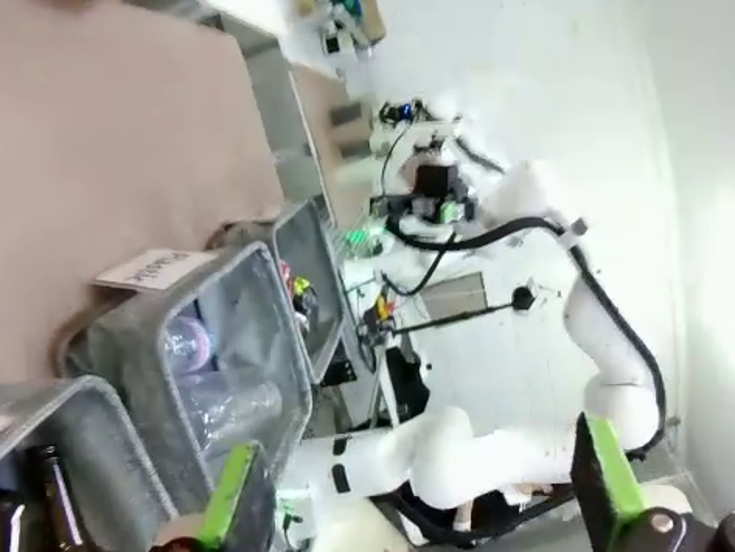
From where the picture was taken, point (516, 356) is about 12.1 feet away.
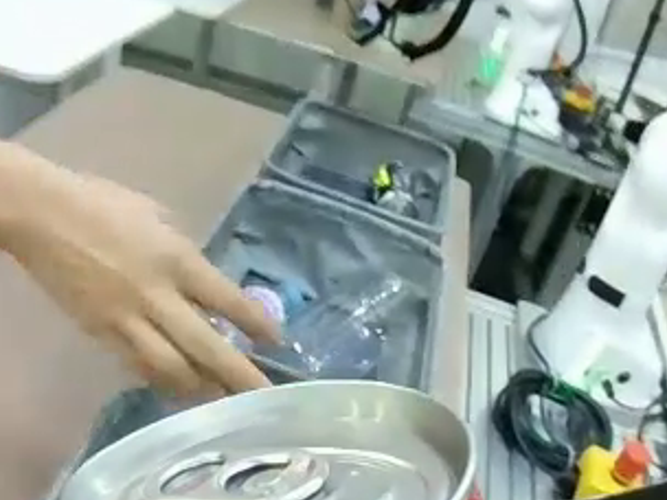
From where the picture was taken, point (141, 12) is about 5.0 feet away.
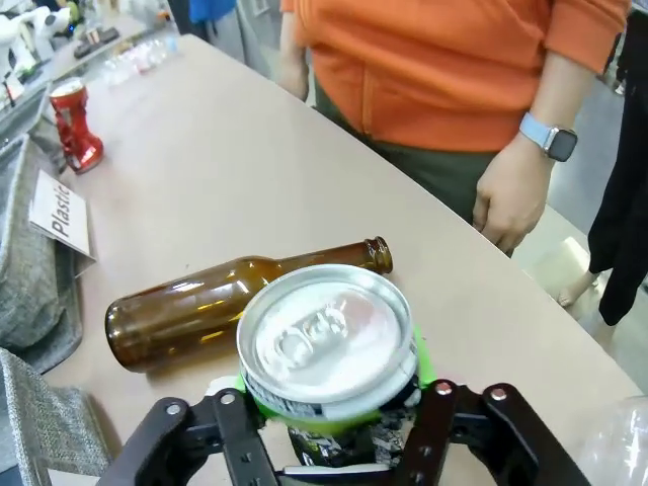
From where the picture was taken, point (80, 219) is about 1.1 feet away.
